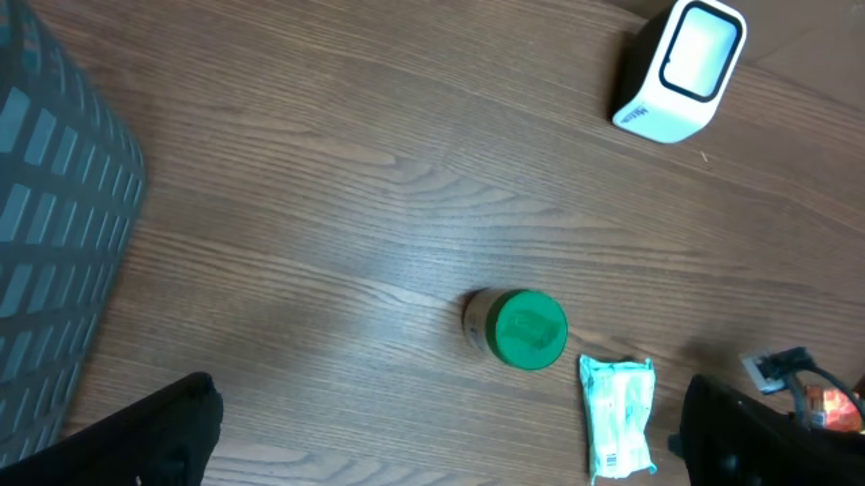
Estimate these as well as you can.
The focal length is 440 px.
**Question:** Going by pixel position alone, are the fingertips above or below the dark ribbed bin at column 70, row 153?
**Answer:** below

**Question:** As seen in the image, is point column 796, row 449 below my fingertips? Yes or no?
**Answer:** yes

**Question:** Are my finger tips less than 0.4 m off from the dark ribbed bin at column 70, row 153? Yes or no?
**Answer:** yes

